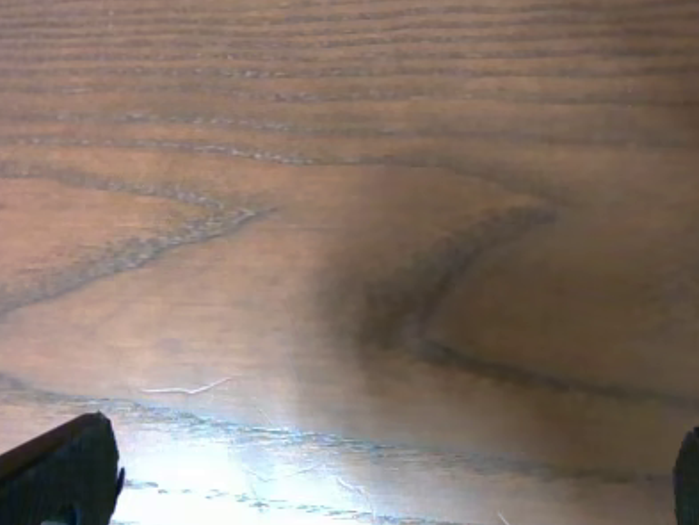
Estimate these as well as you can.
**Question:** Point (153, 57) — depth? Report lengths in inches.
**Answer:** 7.4 in

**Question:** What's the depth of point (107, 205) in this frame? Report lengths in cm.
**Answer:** 18.3 cm

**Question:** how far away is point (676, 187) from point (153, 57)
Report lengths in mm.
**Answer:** 163 mm

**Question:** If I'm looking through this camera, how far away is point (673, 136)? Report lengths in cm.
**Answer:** 15.5 cm

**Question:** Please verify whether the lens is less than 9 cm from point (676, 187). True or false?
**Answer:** false

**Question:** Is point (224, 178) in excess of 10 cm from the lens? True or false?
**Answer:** true

